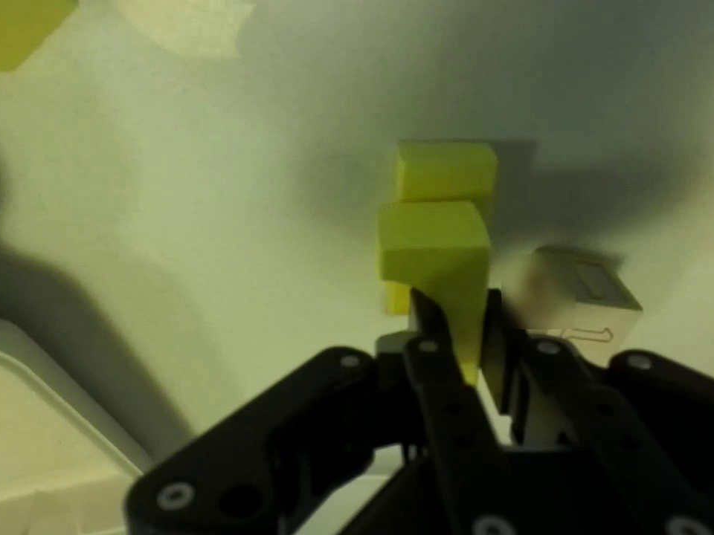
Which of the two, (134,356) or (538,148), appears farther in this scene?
(134,356)

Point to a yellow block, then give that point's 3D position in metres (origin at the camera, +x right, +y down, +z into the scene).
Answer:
(434, 226), at (0.022, -0.012, 0.156)

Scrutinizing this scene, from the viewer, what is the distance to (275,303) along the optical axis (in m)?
0.21

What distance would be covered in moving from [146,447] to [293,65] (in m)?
0.19

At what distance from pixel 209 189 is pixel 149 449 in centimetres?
14.5

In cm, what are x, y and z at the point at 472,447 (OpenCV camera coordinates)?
(1.8, 2.9, 8.7)

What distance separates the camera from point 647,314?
22.6cm

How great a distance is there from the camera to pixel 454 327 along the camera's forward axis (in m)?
0.16

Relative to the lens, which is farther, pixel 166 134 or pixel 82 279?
pixel 82 279

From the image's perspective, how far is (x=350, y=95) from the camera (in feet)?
0.53

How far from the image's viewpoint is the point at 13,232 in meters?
0.18

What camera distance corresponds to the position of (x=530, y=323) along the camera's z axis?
197 mm

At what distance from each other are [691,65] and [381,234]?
0.11 m

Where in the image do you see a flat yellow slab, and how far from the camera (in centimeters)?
(448, 170), 16.2 centimeters

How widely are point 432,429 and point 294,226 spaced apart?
4.33 inches

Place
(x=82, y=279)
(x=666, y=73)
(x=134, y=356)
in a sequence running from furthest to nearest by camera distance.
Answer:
(x=134, y=356), (x=82, y=279), (x=666, y=73)

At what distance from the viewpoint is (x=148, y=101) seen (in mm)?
158

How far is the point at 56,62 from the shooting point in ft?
0.49

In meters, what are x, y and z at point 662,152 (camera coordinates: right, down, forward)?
(0.100, -0.038, 0.180)
